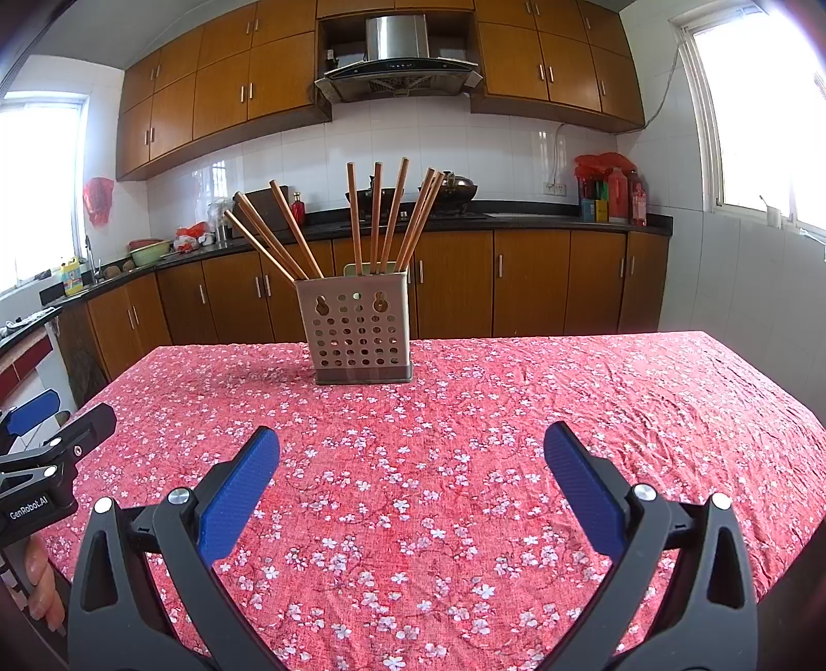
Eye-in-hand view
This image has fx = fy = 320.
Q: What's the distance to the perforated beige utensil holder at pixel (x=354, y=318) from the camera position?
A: About 36.7 centimeters from the camera.
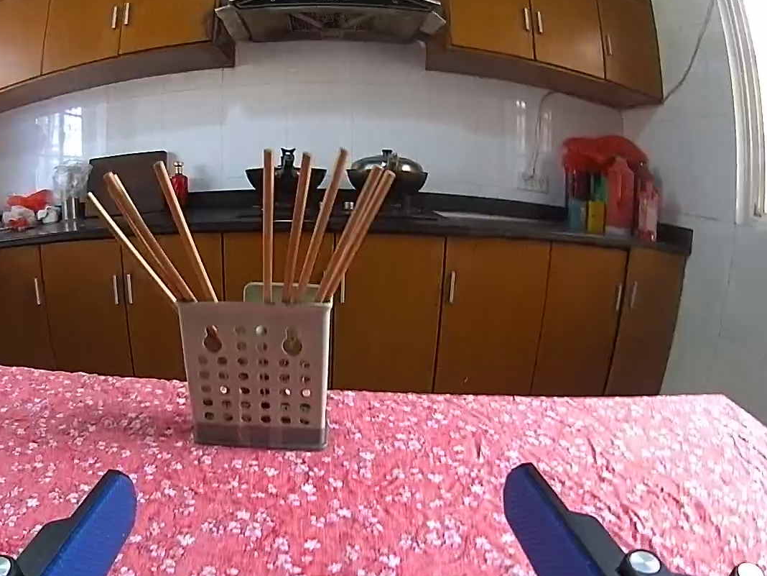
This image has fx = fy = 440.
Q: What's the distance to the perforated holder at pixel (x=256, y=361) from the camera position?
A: About 37.7 centimeters from the camera.
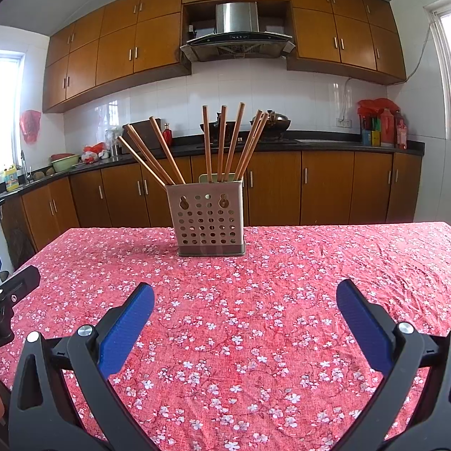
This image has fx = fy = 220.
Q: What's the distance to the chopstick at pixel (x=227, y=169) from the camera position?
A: About 33.9 centimeters from the camera.
